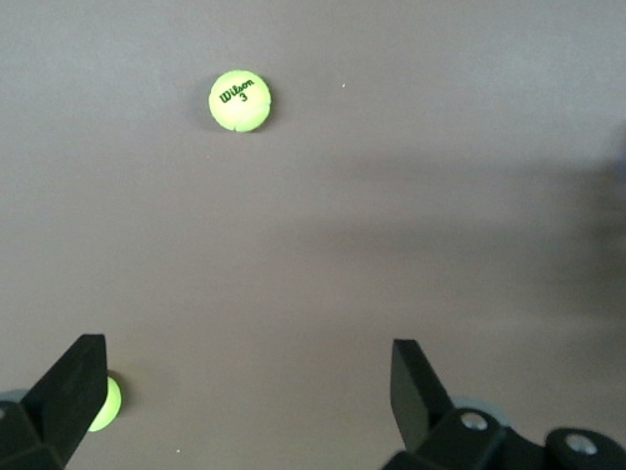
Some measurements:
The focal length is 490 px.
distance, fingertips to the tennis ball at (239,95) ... 15.4 inches.
